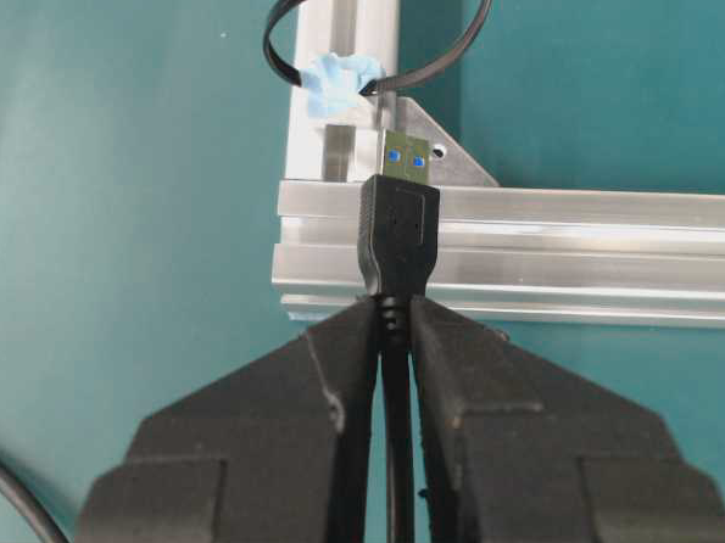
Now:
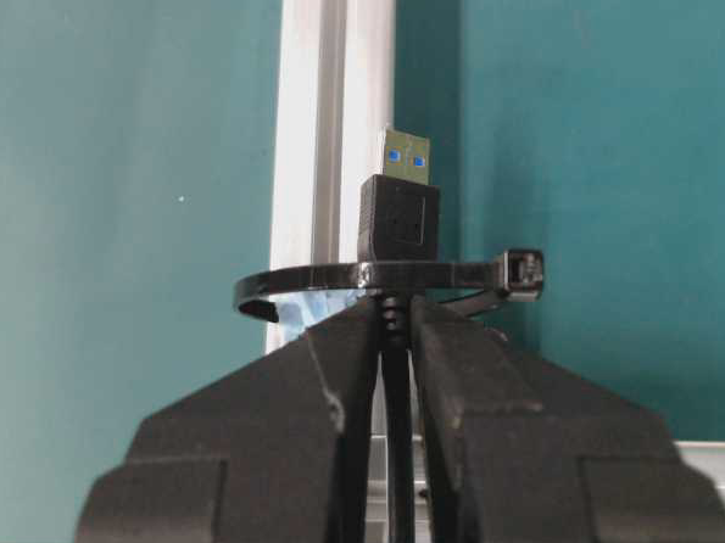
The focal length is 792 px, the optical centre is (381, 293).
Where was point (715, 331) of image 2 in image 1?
[685, 141]
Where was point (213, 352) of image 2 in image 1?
[248, 153]
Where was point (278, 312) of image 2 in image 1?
[302, 78]
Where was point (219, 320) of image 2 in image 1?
[254, 129]
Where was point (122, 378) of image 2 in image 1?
[170, 173]
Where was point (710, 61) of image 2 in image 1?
out of view
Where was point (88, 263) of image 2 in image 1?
[144, 84]
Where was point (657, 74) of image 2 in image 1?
out of view
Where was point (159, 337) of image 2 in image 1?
[202, 142]
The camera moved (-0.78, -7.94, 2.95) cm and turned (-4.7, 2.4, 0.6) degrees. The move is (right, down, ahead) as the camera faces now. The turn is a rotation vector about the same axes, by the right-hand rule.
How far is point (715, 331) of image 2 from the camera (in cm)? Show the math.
In image 1: (685, 141)
Lens distortion: small
Without the rotation = (685, 141) rotated by (4.7, -2.4, -0.6) degrees = (651, 72)
Disparity in y = 72 - 331 = -259 px
Pixels from centre = 72 - 293 = -221 px
Depth = (focal length * move down - pixels from centre * move ahead) / disparity = (792 * (-7.94) - (-221) * 2.95) / (-259) = (-6288.48 - (-651.95)) / (-259) = -5636.53 / (-259) = 21.8 cm
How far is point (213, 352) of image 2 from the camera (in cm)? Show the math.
In image 1: (248, 153)
Lens distortion: small
Without the rotation = (248, 153) rotated by (4.7, -2.4, -0.6) degrees = (209, 85)
Disparity in y = 85 - 352 = -267 px
Pixels from centre = 85 - 293 = -208 px
Depth = (focal length * move down - pixels from centre * move ahead) / disparity = (792 * (-7.94) - (-208) * 2.95) / (-267) = (-6288.48 - (-613.6)) / (-267) = -5674.88 / (-267) = 21.3 cm
